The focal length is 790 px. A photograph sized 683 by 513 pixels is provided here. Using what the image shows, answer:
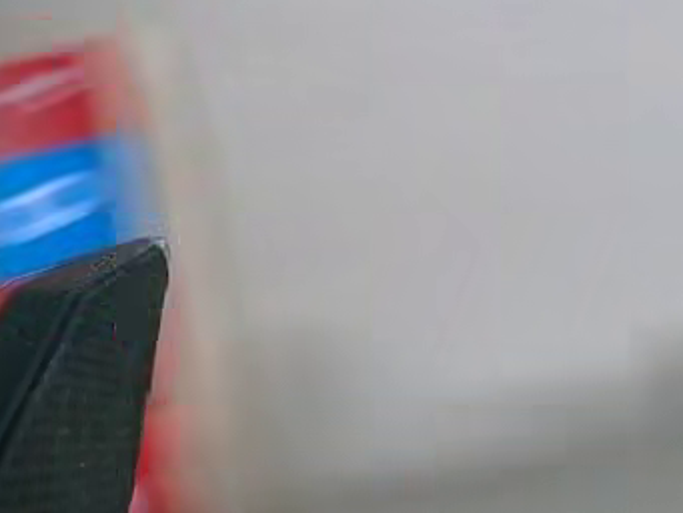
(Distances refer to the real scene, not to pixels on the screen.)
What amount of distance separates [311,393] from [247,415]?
0.012m

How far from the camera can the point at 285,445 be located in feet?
0.461

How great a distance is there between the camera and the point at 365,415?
14.3 centimetres

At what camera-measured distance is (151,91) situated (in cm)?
18.4

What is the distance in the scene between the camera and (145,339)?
9.6cm

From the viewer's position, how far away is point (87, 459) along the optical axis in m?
0.076

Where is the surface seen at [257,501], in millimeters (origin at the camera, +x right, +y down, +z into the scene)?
(-14, 40, 134)

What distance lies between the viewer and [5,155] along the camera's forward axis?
16.5cm

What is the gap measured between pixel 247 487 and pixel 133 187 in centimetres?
6.4

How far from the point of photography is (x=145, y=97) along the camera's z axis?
18.3cm

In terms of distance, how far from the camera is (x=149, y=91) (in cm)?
18.4

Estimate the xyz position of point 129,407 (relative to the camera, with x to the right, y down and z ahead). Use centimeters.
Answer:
(-2.3, 1.6, 8.9)

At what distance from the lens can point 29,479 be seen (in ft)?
0.214

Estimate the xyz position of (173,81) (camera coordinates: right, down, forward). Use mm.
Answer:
(-40, -42, 186)
